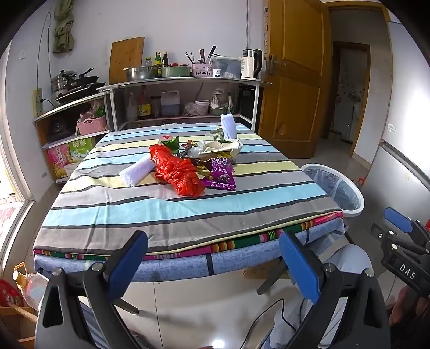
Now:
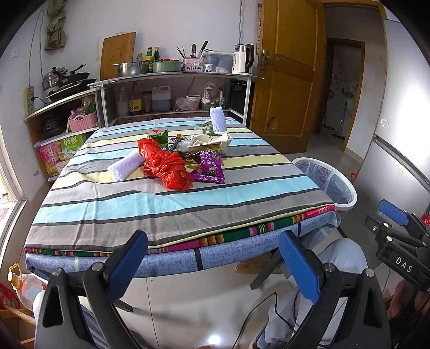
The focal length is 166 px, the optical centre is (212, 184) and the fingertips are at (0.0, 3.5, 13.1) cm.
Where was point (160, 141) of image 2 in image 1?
[171, 147]
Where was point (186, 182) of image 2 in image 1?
[198, 189]
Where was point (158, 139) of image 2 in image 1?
[170, 145]
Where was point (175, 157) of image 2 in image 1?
[187, 164]
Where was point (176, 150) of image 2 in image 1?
[187, 157]
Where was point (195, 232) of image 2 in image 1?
[207, 239]
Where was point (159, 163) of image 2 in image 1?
[171, 170]
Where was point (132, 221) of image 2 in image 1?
[144, 227]
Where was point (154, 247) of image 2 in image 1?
[167, 253]
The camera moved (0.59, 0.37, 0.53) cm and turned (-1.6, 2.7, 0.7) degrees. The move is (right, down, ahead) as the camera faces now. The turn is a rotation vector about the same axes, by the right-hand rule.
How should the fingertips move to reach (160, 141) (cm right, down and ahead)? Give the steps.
In image 1: (171, 147)
Lens distortion: small
Without the rotation = (171, 147) rotated by (1.6, -2.7, -0.7) degrees = (162, 142)
Disparity in x = 162 - 160 = 2 px, too small to triangulate
Depth by eye ≈ 33.6 cm
Right of the camera ≈ -11.3 cm
Down from the camera ≈ -9.3 cm
Offset = (right, down, depth) - fingertips = (-11.3, -9.3, 33.6) - (0.0, 3.5, 13.1) = (-11.3, -12.8, 20.5) cm
Between the fingers? no
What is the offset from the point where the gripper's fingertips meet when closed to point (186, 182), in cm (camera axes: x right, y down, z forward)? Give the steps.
In image 1: (198, 189)
Lens distortion: small
Without the rotation = (198, 189) rotated by (1.6, -2.7, -0.7) degrees = (190, 185)
Disparity in x = 190 - 186 = 4 px, too small to triangulate
Depth by eye ≈ 27.3 cm
Right of the camera = (x - centre x) * depth / focal length = (186 - 212) * 27.3 / 166 = -4.3 cm
Down from the camera = (y - centre y) * depth / focal length = (182 - 184) * 27.3 / 166 = -0.3 cm
Offset = (right, down, depth) - fingertips = (-4.3, -0.3, 27.3) - (0.0, 3.5, 13.1) = (-4.3, -3.8, 14.2) cm
Between the fingers? no
